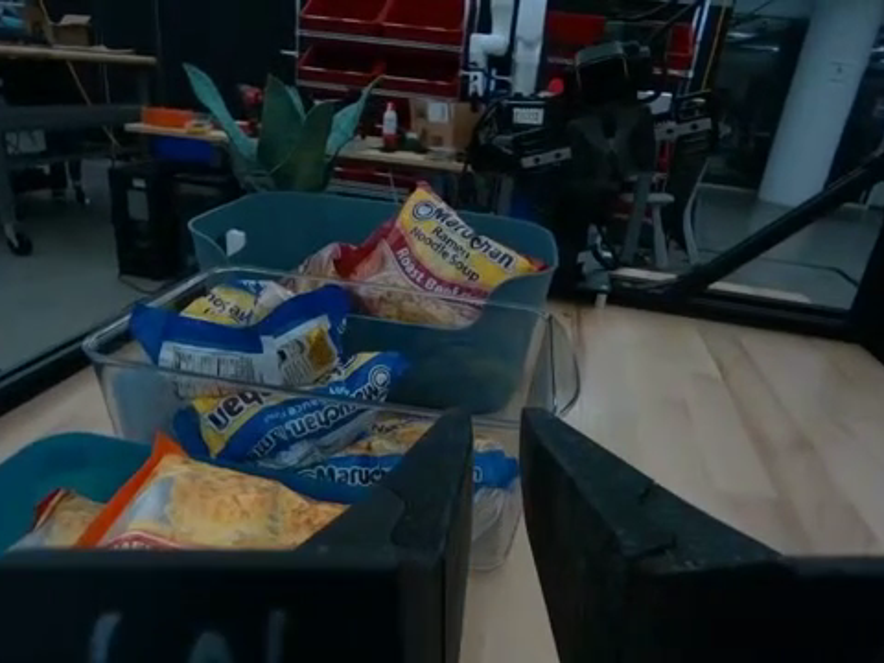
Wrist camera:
the packet at pixel <255, 426> depth estimate	0.300 m.
the packet at pixel <255, 426> horizontal side vs hand	Left.
